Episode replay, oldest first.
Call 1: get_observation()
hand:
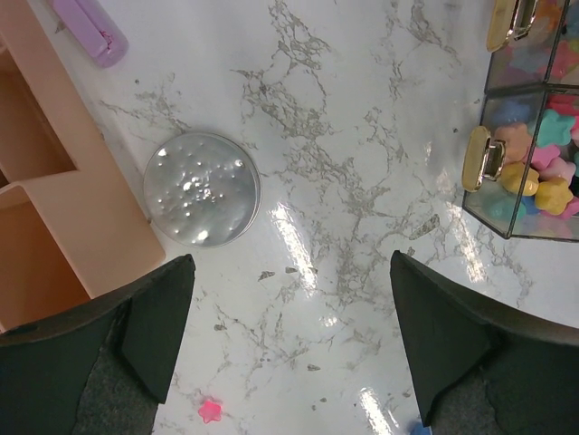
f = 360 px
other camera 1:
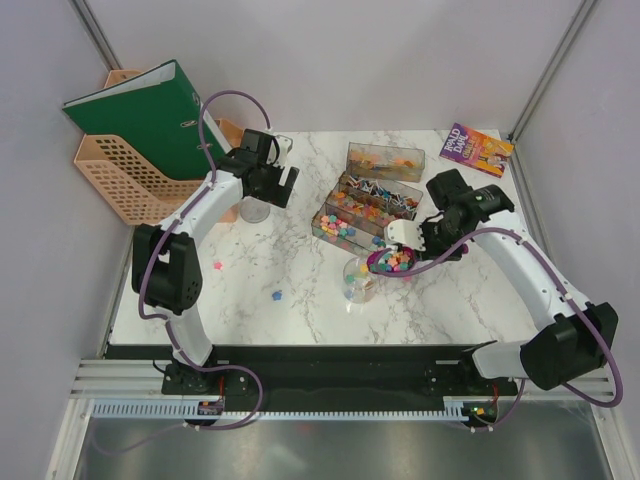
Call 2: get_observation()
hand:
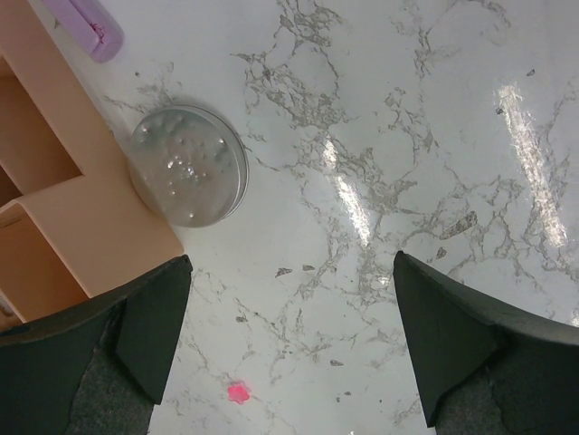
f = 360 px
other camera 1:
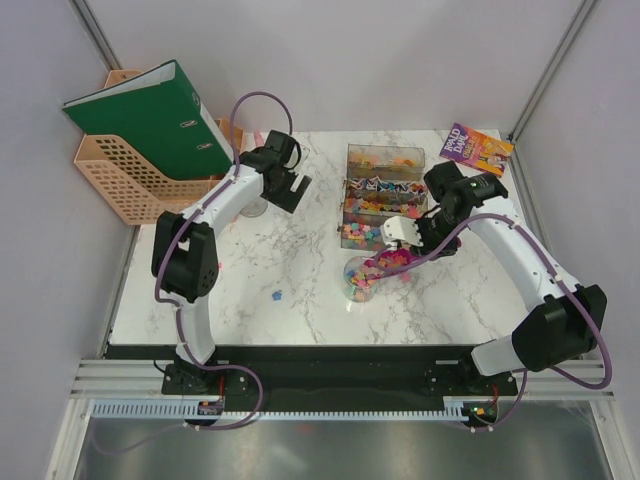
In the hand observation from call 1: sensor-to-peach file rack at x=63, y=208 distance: 199 millimeters
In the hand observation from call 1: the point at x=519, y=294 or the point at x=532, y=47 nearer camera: the point at x=532, y=47
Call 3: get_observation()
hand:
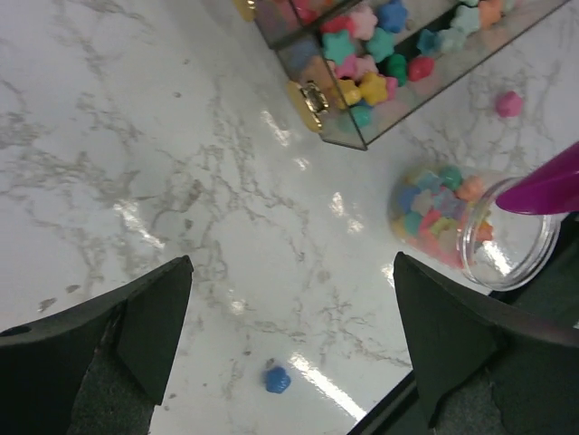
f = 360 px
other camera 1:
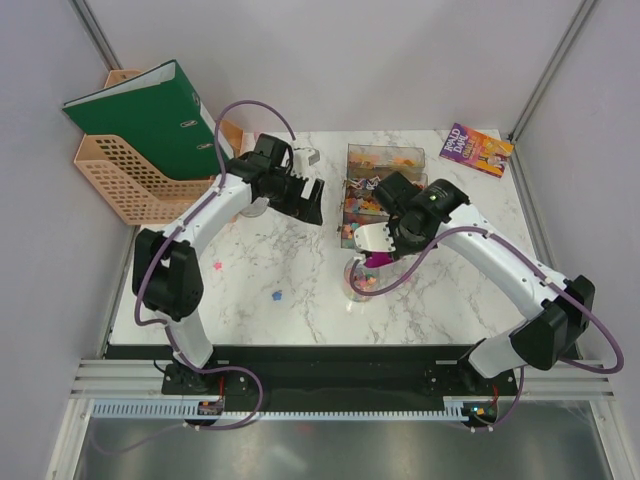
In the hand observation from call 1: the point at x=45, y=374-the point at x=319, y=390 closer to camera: the point at x=45, y=374
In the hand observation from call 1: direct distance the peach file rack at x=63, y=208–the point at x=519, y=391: 221 millimeters
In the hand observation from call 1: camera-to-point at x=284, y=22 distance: 234 millimeters
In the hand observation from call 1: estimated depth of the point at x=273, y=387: 307 millimeters
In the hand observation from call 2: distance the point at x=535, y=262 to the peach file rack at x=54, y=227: 287 millimeters
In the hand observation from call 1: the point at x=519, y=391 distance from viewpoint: 64 millimeters
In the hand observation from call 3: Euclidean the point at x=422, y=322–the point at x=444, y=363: 18 millimeters
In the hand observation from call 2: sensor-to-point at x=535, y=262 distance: 223 millimeters
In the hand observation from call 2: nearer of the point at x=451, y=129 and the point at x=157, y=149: the point at x=451, y=129
